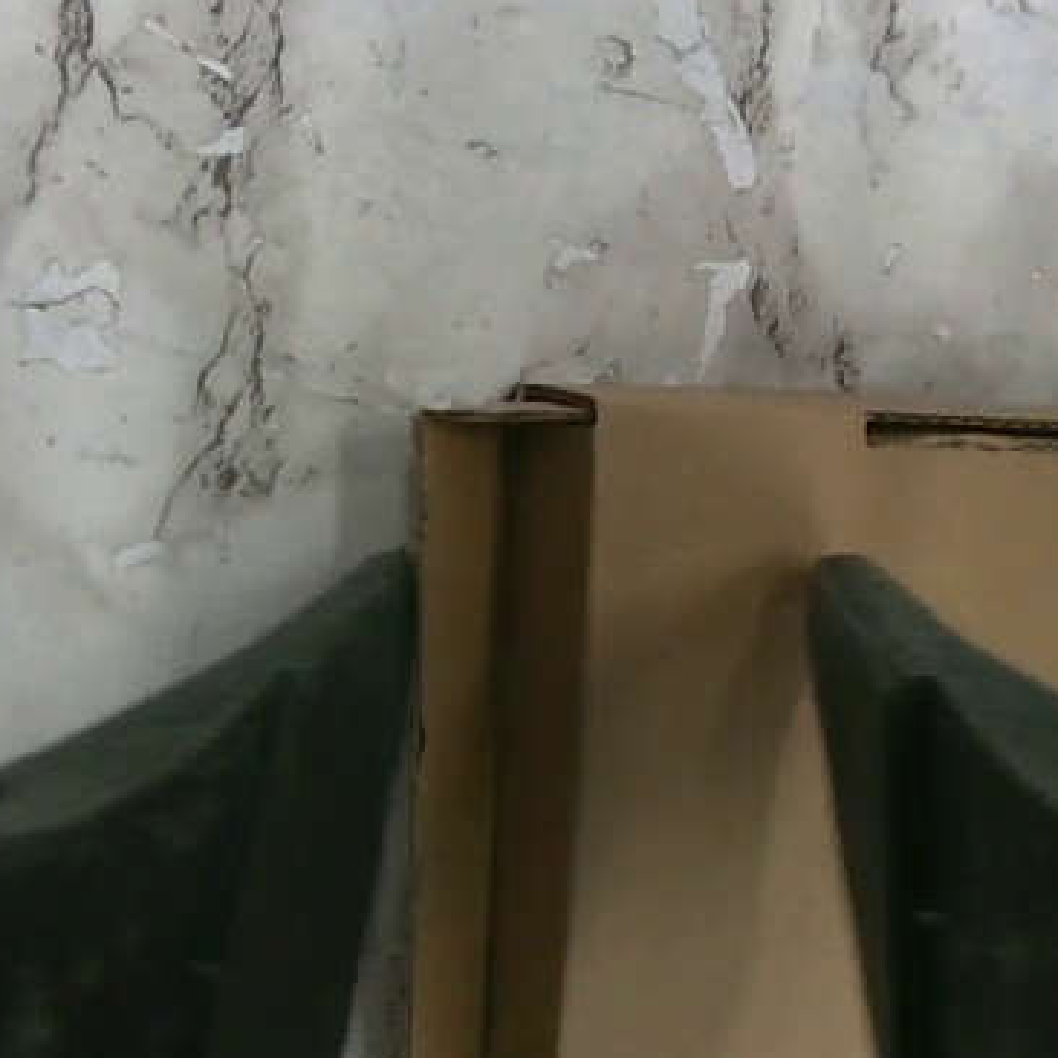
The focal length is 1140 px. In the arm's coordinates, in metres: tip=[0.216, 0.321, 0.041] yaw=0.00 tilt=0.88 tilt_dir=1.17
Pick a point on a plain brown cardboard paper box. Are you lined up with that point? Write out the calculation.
Plain brown cardboard paper box: at (637, 955)
Spot straight below the gripper: (612, 572)
Error right in the picture: about 0.000 m
Error up in the picture: about -0.050 m
Picture right, in the arm's axes = (cos(yaw), sin(yaw)) = (cos(0.00), sin(0.00)) = (1.000, 0.000)
Picture up, in the arm's axes = (-sin(yaw), cos(yaw)) = (0.000, 1.000)
Move = error right * picture right + error up * picture up = 0.000 * (1.000, 0.000) + (-0.050) * (0.000, 1.000) = (0.000, -0.050) m
Target = tip + move = (0.216, 0.321) + (0.000, -0.050) = (0.216, 0.271) m
Distance to move = sqrt(0.000^2 + (-0.050)^2) = 0.050 m
Lined up (within 0.02 m)? 0.050 >= 0.02, so no
